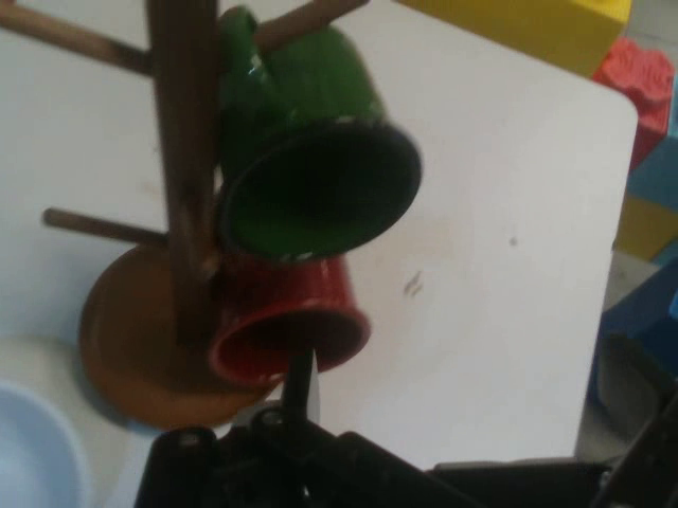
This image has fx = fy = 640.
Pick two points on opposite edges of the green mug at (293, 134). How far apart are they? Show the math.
True size ≈ 7.3 cm
Edge pixels: (220, 133), (405, 136)
Size in pixels = √((405 − 220)² + (136 − 133)²) = 185 px
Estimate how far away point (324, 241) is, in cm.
30.4
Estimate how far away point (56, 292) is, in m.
0.469
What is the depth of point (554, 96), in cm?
65.4
